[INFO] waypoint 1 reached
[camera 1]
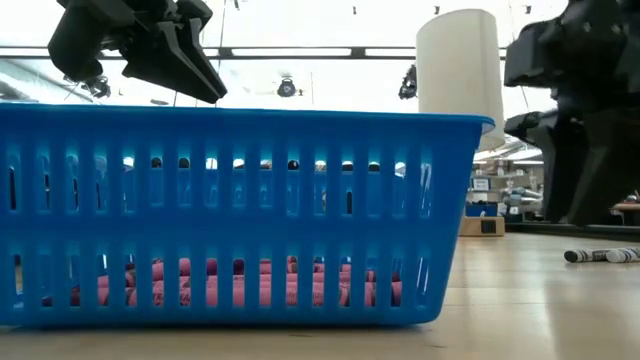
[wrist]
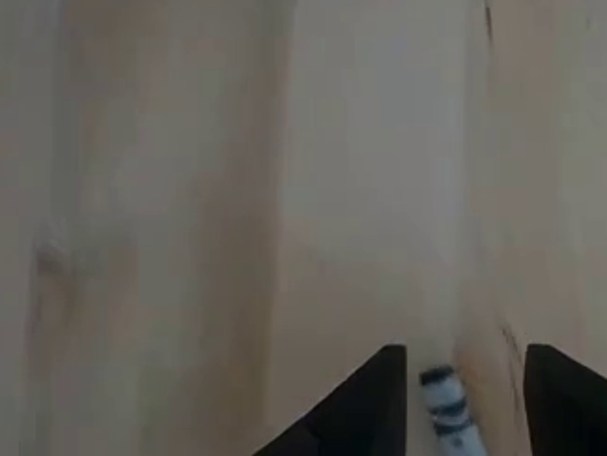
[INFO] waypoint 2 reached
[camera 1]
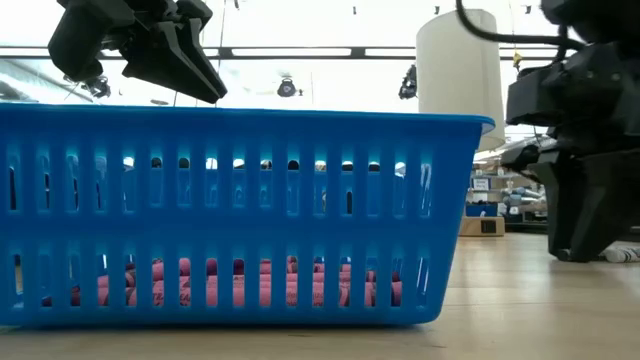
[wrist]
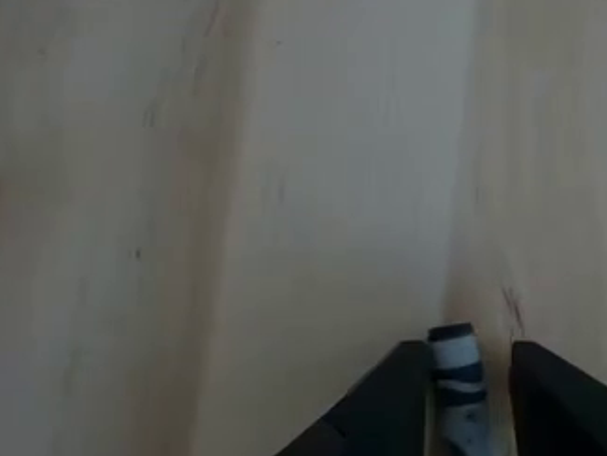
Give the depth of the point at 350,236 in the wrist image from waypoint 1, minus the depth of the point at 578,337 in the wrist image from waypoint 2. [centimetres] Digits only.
4
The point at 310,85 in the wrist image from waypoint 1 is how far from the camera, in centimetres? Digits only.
14
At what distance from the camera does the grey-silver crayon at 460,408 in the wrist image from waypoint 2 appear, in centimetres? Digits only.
9
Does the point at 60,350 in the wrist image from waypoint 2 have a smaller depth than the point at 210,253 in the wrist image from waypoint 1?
yes
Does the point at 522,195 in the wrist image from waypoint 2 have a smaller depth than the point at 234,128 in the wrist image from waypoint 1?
yes
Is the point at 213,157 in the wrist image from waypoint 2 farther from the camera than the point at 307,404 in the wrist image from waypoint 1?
no
